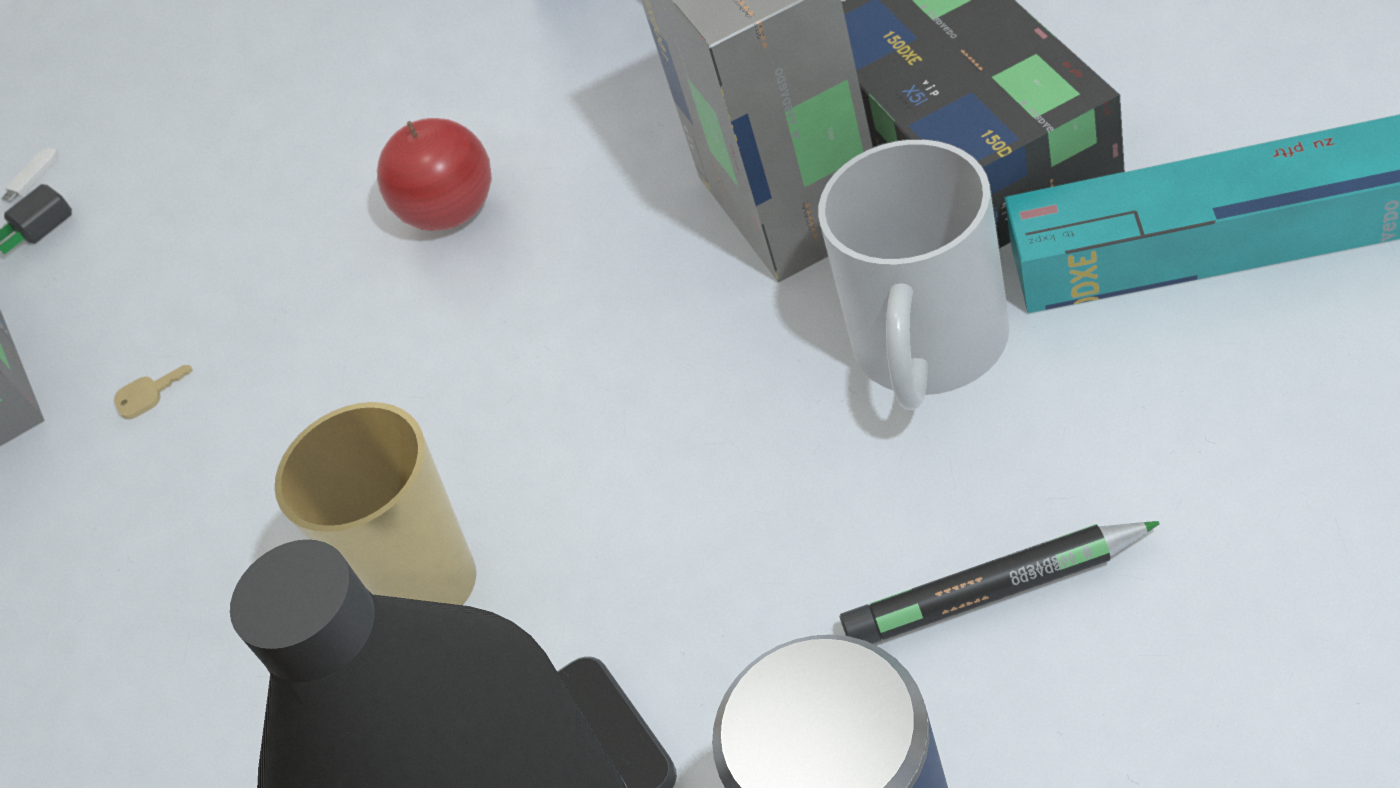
I need to know: is the marker at (x=990, y=581) over 420 millimetres from the camera? True or false? -> true
how far away is the plug at (x=34, y=217) from the camera in this shot
Roughly is fine. Write numbers in words. -> one thousand four millimetres
Figure out whether the cup at (x=363, y=479) or pixel (x=214, y=76) is nearer the camera. -> the cup at (x=363, y=479)
Find the distance between the box at (x=985, y=92) and the camera. Roughly is fine. Write numbers in words. -> eight hundred seventeen millimetres
Report the depth value at pixel (x=1299, y=331). Roughly is fine. Write numbers in words. -> seven hundred sixty millimetres
I need to know which of pixel (x=814, y=272) and pixel (x=838, y=627) is farther from the camera. -> pixel (x=814, y=272)
Need depth of pixel (x=1345, y=248) from the camera. Roughly is fine. Write numbers in words. -> seven hundred eighty millimetres
What's the z-distance of pixel (x=1354, y=330) from the camera? Roughly is fine. Write numbers in words. -> seven hundred fifty-four millimetres
